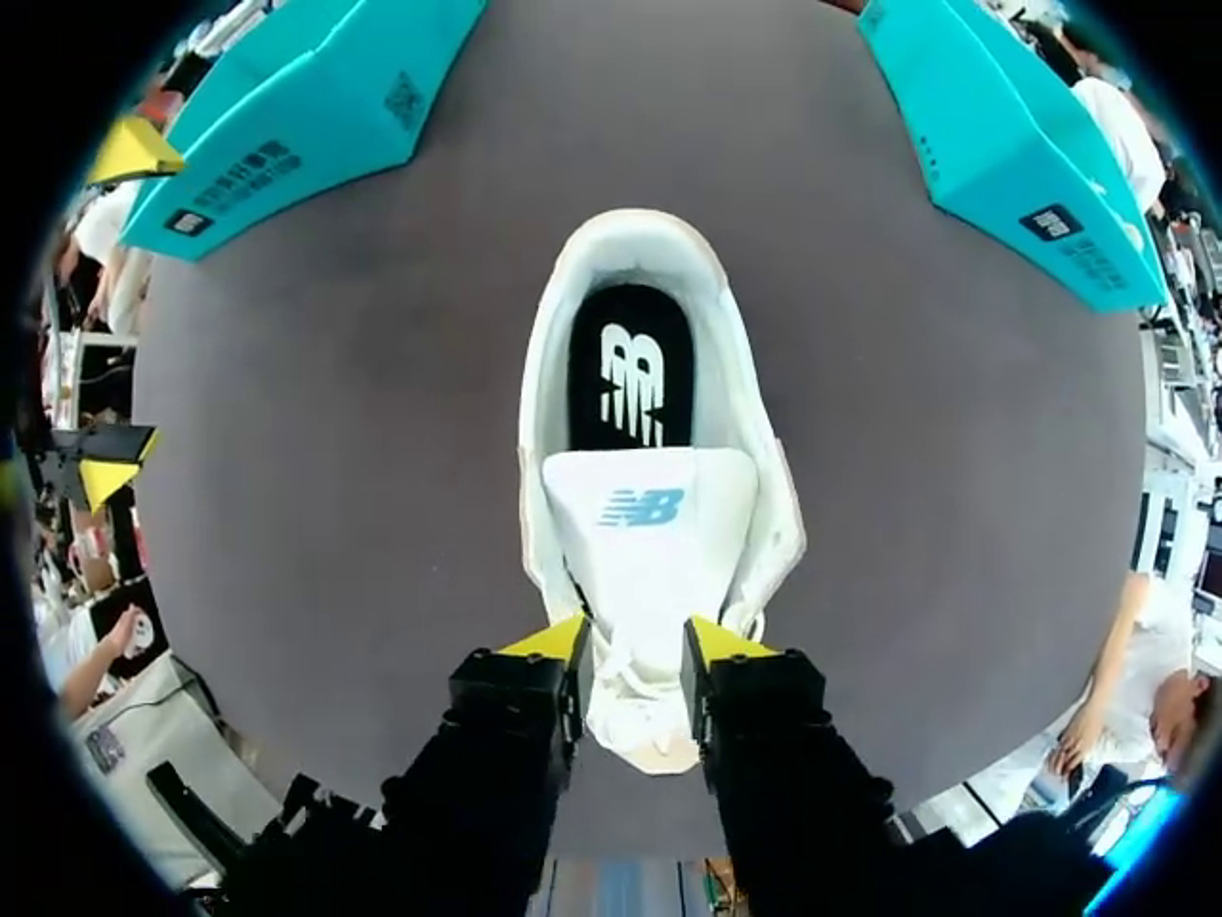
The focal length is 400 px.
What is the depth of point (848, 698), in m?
0.251
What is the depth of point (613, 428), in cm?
17.9
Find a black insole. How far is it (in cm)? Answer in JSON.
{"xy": [631, 348], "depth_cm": 17.5}
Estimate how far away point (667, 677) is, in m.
0.138
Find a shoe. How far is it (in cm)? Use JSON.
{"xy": [659, 501], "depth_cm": 12.2}
